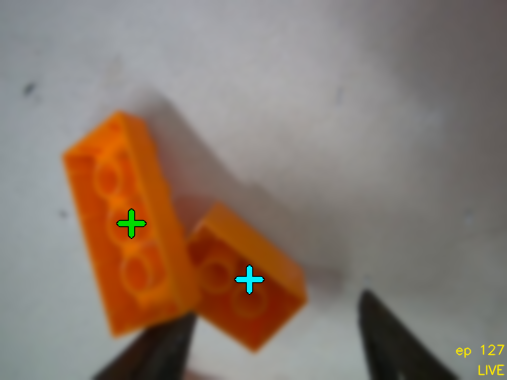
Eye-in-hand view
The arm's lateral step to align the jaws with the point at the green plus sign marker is 0.052 meters to the left.
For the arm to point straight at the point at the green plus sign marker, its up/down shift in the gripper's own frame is 0.042 meters up.
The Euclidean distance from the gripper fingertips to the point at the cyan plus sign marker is 0.024 meters.
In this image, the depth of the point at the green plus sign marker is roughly 0.077 meters.
